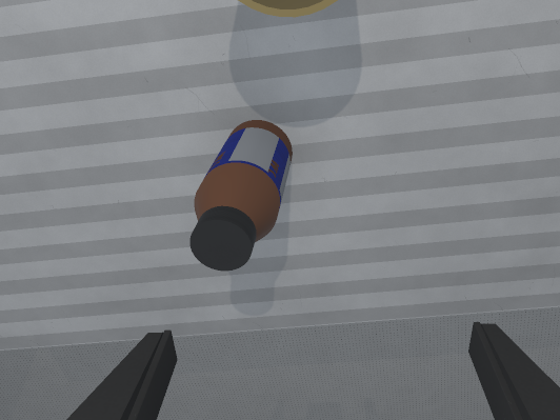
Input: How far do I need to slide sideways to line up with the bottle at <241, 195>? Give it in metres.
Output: left by 0.041 metres
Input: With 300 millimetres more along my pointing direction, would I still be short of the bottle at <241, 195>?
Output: no
